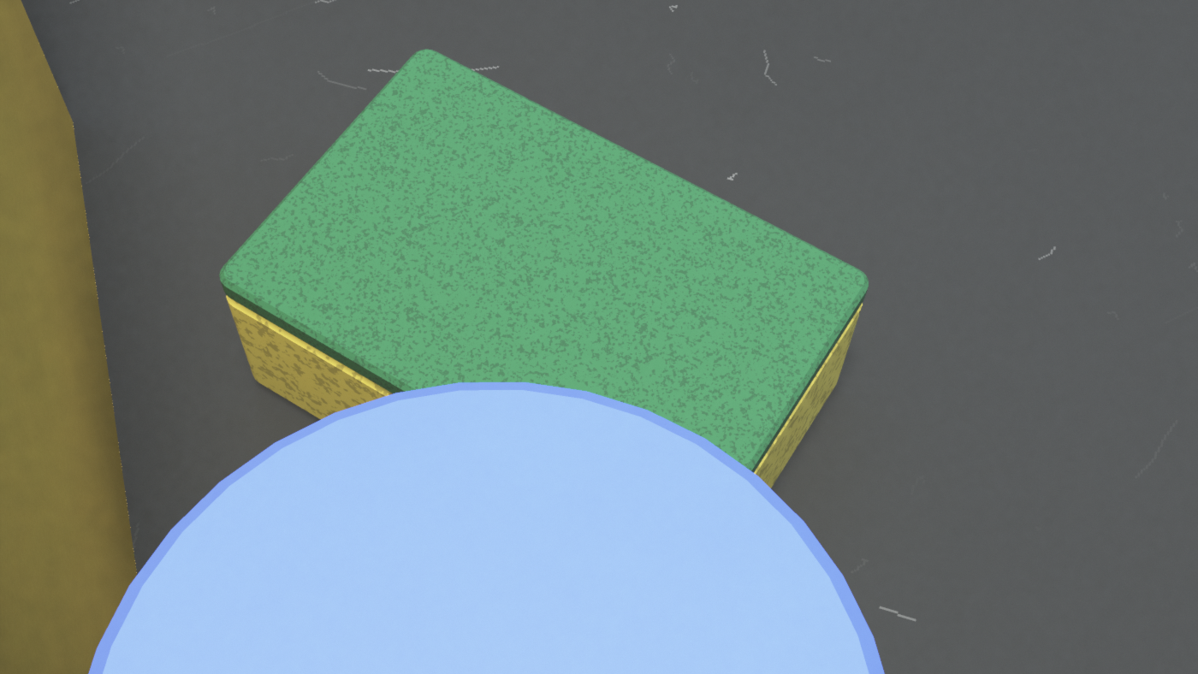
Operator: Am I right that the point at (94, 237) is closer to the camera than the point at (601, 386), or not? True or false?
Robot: False.
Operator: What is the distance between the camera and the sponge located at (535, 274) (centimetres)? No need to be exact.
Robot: 30 cm.
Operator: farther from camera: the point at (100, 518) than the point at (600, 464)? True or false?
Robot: True.
